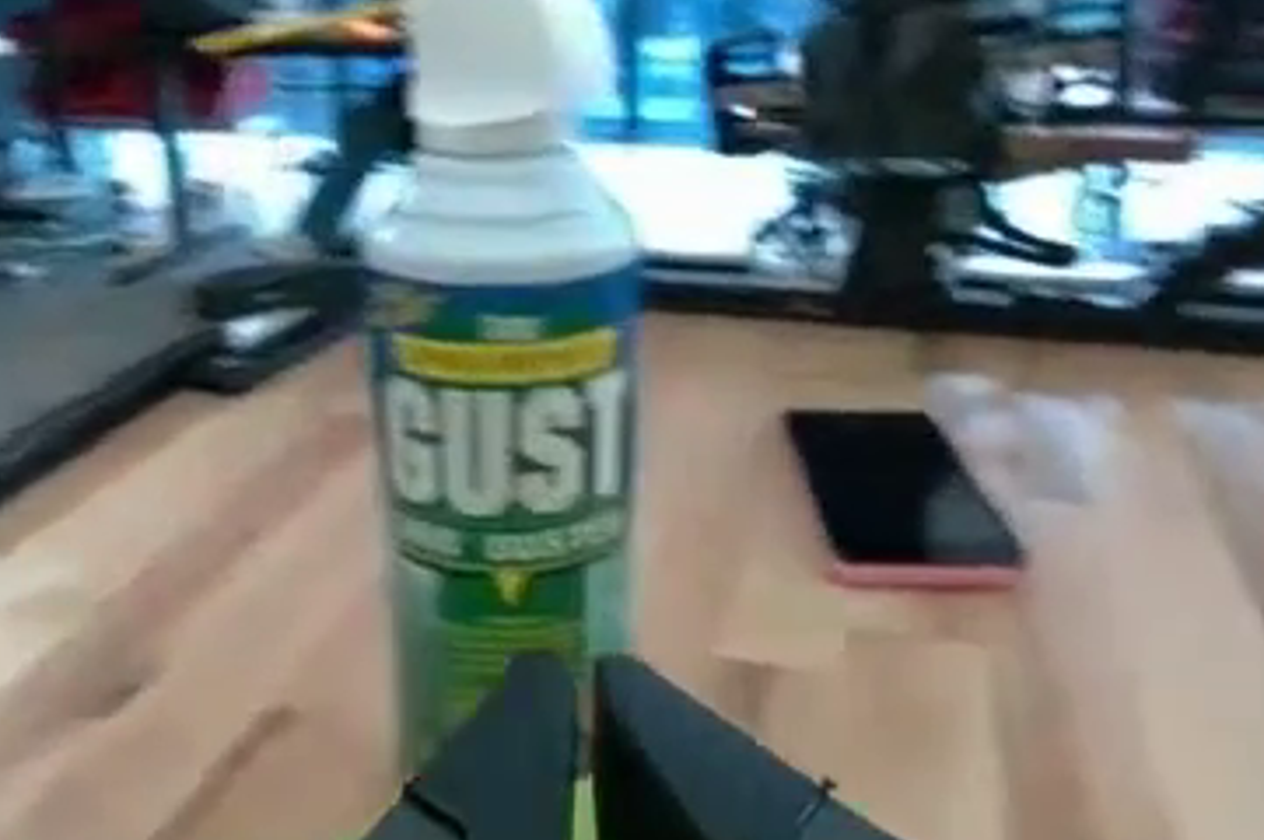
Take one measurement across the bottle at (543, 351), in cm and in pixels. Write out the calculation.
True span ≈ 6.1 cm
Opposite edges: (373, 359), (635, 348)
Span in pixels = √((635 - 373)² + (359 - 348)²) = 262 px
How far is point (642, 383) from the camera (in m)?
0.592
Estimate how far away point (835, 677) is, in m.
0.362
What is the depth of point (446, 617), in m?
0.287
